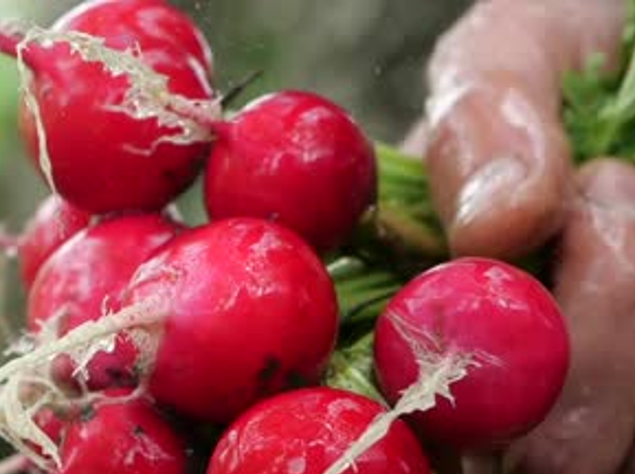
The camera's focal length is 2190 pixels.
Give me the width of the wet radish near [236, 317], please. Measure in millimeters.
31

